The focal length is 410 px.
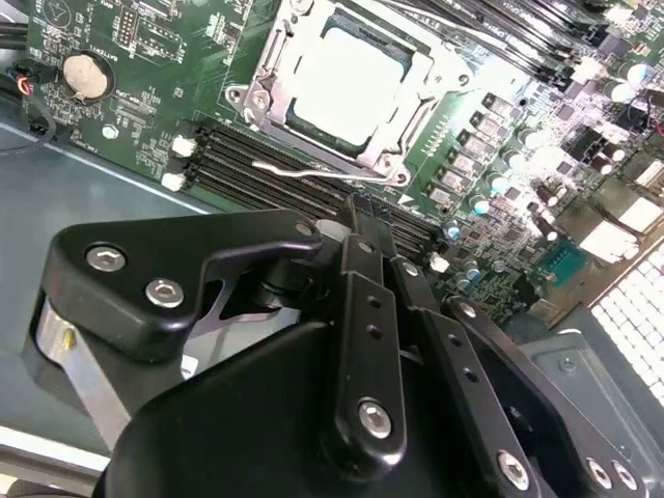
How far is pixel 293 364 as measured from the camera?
75 millimetres

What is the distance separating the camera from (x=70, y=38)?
0.189 meters

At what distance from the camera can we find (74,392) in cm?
7.7

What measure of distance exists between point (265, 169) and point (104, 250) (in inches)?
5.91

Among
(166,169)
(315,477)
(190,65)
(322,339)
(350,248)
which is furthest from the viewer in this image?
(166,169)

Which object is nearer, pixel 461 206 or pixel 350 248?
pixel 350 248

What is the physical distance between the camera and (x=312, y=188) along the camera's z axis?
0.223m

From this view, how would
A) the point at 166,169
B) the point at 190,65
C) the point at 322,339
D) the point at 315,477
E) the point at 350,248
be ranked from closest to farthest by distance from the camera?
1. the point at 315,477
2. the point at 322,339
3. the point at 350,248
4. the point at 190,65
5. the point at 166,169

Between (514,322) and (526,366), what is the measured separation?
17.9 centimetres

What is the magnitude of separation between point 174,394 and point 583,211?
22.1cm

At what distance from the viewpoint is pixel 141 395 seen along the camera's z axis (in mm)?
64

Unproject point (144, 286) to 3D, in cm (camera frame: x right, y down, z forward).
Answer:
(-3.2, 0.7, 7.1)

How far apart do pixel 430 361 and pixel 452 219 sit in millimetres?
157

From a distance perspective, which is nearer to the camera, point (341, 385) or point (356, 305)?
point (341, 385)

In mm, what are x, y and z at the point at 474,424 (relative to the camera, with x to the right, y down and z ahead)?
(24, 30, 69)

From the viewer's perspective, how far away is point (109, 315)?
67 millimetres

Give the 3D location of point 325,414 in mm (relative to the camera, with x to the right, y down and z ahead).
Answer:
(-1, 26, 65)

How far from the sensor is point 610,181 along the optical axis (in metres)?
0.206

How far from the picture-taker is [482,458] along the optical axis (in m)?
0.064

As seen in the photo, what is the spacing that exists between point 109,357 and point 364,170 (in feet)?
0.557

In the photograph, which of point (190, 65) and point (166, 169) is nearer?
point (190, 65)

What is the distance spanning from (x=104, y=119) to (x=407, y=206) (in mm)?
165

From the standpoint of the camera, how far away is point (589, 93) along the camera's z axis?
0.632 ft
